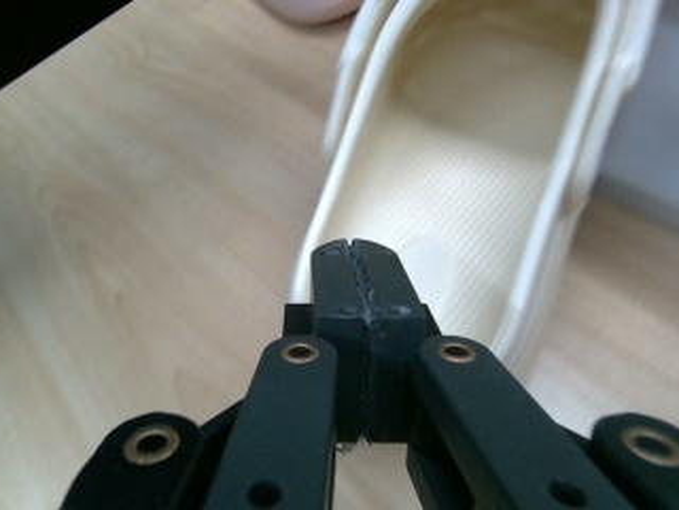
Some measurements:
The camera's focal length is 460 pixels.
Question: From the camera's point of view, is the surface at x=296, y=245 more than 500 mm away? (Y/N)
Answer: N

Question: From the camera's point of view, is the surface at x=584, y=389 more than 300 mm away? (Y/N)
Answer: N

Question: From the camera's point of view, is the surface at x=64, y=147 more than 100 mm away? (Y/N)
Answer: Y

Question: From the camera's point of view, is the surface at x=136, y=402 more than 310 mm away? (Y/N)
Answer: N

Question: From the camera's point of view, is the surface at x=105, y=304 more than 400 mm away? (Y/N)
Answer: N

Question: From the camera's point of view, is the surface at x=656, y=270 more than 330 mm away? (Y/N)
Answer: N

